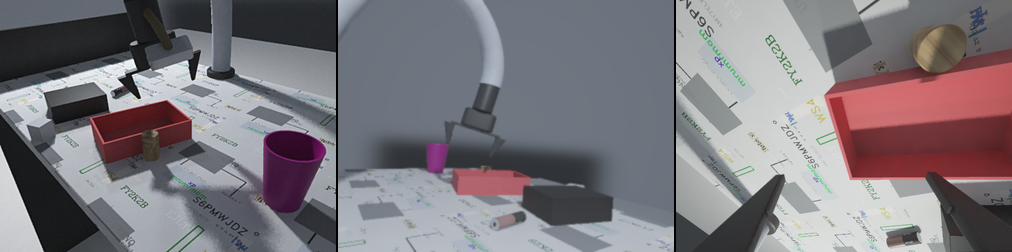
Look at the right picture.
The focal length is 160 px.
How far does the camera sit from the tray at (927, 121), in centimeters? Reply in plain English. The distance between the lens and the tray at (927, 121) is 18.8 centimeters.
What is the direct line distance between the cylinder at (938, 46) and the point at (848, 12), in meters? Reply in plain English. Straight-line distance, the cylinder at (938, 46) to the point at (848, 12): 0.092 meters.
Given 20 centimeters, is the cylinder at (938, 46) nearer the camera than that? Yep.
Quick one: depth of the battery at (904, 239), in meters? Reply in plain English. The battery at (904, 239) is at a depth of 0.300 meters.
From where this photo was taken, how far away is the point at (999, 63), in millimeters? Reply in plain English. In this image, the depth of the point at (999, 63) is roughly 115 millimeters.
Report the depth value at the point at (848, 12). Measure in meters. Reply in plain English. The camera is separated from the point at (848, 12) by 0.154 meters.
